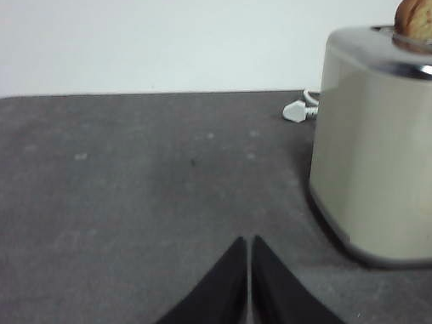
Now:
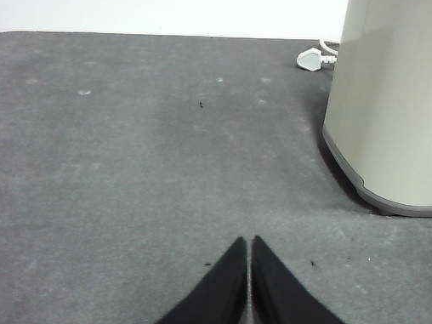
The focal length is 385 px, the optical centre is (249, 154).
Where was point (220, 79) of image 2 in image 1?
[211, 135]
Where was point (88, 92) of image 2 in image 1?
[85, 156]
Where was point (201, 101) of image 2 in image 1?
[193, 159]
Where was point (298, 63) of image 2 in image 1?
[284, 115]
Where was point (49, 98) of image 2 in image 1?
[47, 164]
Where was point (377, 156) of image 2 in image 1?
[359, 213]
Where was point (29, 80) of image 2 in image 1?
[27, 146]
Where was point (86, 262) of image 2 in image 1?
out of view
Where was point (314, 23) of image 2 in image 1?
[297, 75]
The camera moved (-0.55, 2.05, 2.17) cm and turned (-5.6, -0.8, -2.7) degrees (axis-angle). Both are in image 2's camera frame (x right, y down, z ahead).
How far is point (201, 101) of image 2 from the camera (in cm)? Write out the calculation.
Match in image 1: (193, 159)
Lens distortion: small
With the camera's turn undone = (193, 159) rotated by (5.6, 0.8, 2.7) degrees = (199, 119)
Disparity in y = 119 - 101 = 18 px
Pixels from centre = 119 - 154 = -35 px
Depth = (focal length * move down - pixels from centre * move ahead) / disparity = (385 * 2.05 - (-35) * 2.17) / 18 = (789.25 - (-75.95)) / 18 = 865.2 / 18 = 48.1 cm
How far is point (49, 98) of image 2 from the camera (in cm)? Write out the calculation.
Match in image 1: (47, 164)
Lens distortion: small
With the camera's turn undone = (47, 164) rotated by (5.6, 0.8, 2.7) degrees = (54, 117)
Disparity in y = 117 - 98 = 19 px
Pixels from centre = 117 - 154 = -37 px
Depth = (focal length * move down - pixels from centre * move ahead) / disparity = (385 * 2.05 - (-37) * 2.17) / 19 = (789.25 - (-80.29)) / 19 = 869.54 / 19 = 45.8 cm
